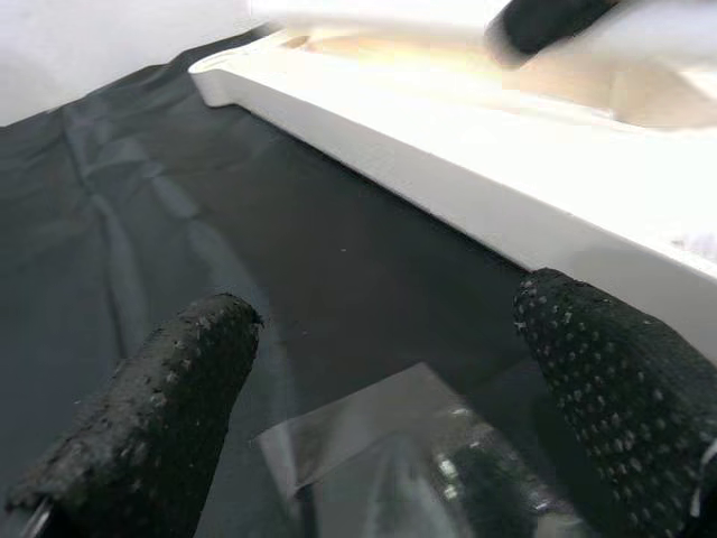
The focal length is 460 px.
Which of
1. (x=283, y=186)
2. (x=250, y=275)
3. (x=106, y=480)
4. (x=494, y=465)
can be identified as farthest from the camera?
(x=283, y=186)

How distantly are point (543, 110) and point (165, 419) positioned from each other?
0.180 metres

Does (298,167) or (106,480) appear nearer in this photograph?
(106,480)

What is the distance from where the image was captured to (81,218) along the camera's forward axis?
0.966ft

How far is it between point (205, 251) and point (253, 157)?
99 mm

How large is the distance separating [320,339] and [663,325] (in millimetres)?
120

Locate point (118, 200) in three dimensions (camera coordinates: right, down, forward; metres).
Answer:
(-0.163, -0.045, 0.303)

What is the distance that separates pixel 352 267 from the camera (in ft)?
0.655

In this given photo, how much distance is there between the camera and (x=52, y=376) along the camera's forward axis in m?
0.190

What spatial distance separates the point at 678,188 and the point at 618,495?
96mm

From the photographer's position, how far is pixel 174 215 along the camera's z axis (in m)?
0.270

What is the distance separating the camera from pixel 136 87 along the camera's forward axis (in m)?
0.525

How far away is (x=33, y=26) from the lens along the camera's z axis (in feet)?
1.731

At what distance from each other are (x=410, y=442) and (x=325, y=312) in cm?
6.6

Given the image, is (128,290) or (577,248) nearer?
(577,248)

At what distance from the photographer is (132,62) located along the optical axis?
0.595 meters

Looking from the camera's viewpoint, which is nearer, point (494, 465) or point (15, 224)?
point (494, 465)

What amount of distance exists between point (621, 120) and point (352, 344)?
0.124 m

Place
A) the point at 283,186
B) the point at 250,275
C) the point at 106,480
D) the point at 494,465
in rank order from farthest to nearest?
the point at 283,186, the point at 250,275, the point at 494,465, the point at 106,480

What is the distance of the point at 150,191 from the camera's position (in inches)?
11.89

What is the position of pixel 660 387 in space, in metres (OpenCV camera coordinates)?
(0.040, 0.016, 0.062)

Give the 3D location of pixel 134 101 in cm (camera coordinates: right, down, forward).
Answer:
(-24.2, -17.8, 48.3)

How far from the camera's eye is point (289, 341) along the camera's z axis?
0.175 m
